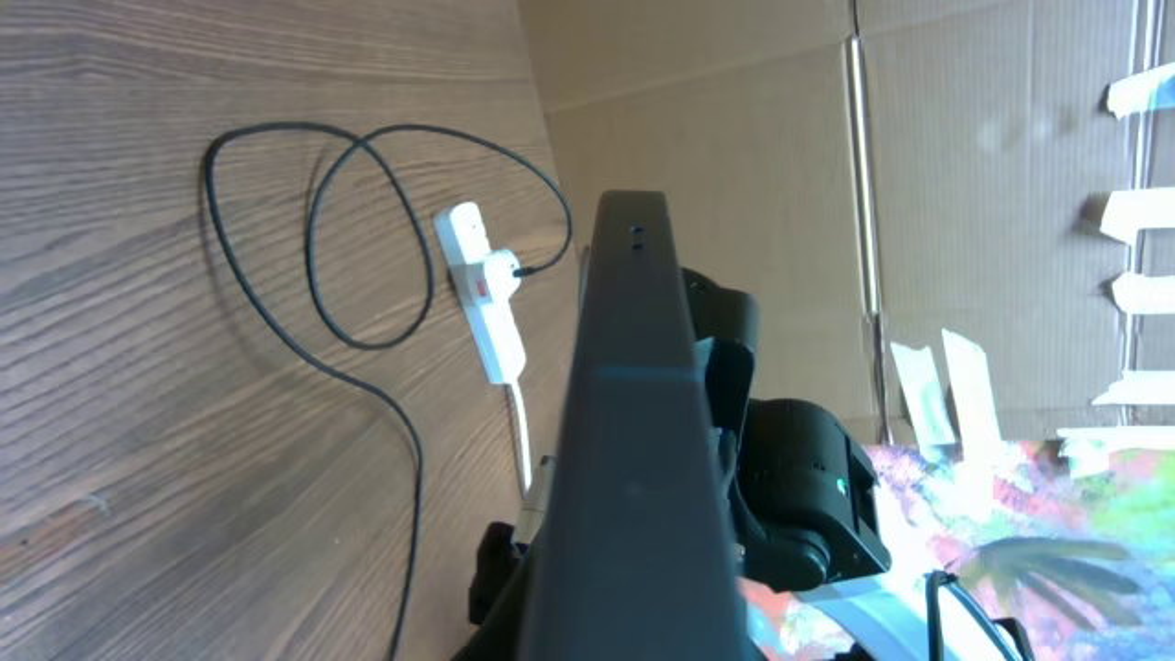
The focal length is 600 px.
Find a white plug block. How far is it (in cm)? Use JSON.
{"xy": [483, 267], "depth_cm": 61.3}
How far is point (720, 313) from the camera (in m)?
0.248
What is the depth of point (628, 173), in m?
0.910
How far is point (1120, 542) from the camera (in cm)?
90.4
